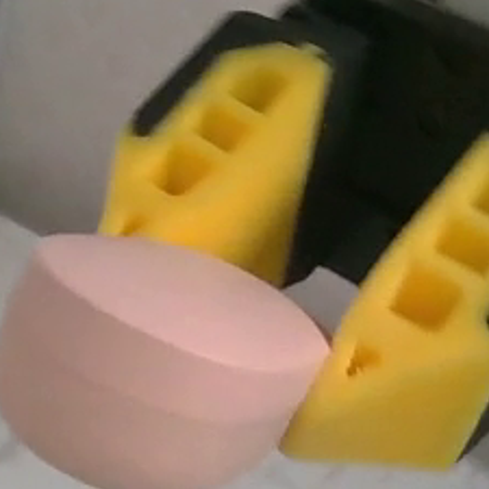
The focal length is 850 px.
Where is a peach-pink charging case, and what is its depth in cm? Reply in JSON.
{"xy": [157, 368], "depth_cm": 10.4}
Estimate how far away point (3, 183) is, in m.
0.882
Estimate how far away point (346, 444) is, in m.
0.140
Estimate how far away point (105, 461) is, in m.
0.110
